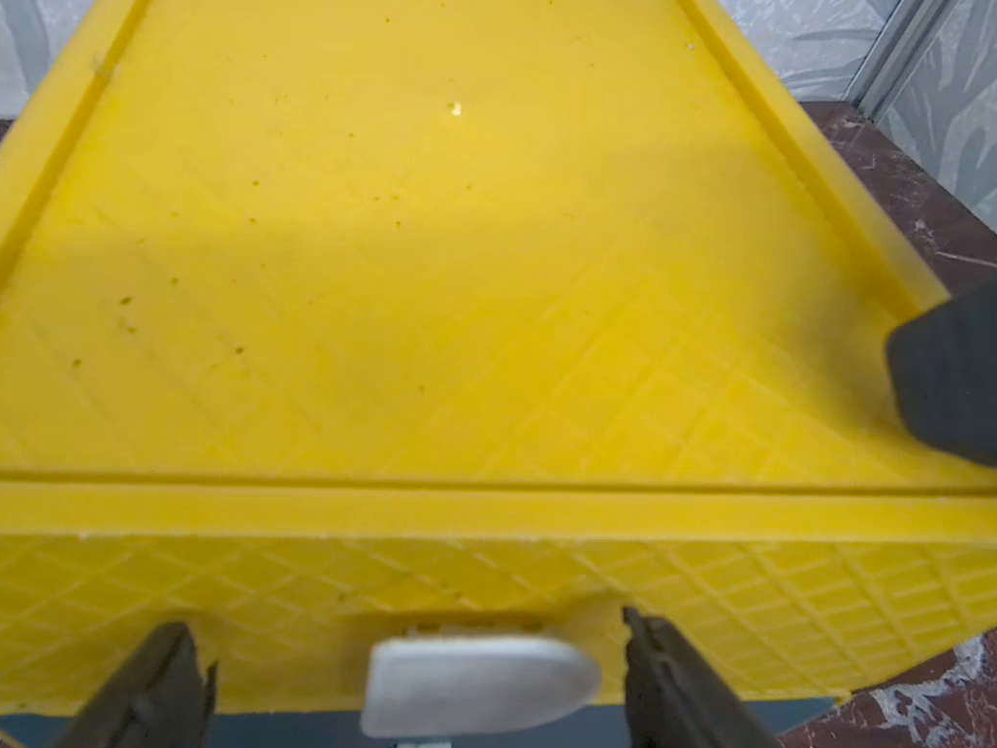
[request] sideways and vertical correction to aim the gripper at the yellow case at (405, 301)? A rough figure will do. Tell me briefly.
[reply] 0 centimetres left and 3 centimetres up.
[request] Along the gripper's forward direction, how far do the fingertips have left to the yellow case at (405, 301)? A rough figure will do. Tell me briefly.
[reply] Something like 4 centimetres.
